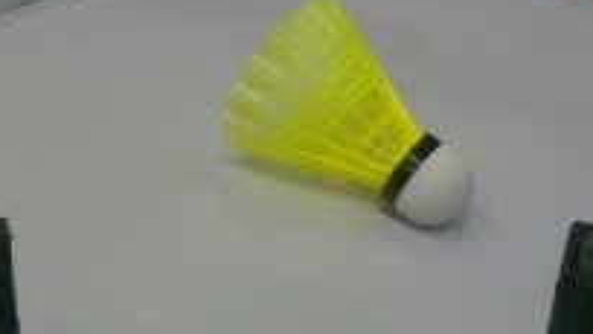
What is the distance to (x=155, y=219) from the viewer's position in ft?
0.709

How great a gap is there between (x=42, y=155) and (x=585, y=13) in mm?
309

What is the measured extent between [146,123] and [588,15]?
262mm

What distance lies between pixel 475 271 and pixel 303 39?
0.094 metres

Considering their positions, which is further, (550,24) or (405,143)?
(550,24)

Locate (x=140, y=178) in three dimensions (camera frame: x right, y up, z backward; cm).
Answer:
(-5.9, -0.4, -23.4)

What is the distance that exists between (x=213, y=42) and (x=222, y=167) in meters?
0.111

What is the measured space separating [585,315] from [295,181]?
15.9 centimetres

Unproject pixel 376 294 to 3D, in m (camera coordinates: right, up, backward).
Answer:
(0.024, -0.039, -0.195)

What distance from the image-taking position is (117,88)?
28.7 cm

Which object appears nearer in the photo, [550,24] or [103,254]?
[103,254]

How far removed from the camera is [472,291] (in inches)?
7.86

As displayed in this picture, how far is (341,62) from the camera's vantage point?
0.215 metres

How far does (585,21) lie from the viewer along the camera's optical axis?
37.5cm

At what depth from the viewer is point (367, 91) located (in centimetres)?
21.6

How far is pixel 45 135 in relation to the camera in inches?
10.00

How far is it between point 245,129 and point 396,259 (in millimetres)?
68

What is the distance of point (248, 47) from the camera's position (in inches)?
13.00

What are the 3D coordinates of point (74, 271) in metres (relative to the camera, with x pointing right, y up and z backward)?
(-0.071, -0.033, -0.192)

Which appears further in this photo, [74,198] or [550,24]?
[550,24]

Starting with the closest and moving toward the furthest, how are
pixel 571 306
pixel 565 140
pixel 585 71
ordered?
pixel 571 306
pixel 565 140
pixel 585 71

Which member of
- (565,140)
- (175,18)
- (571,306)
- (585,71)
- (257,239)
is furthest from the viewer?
(175,18)

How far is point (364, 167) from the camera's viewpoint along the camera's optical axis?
216mm
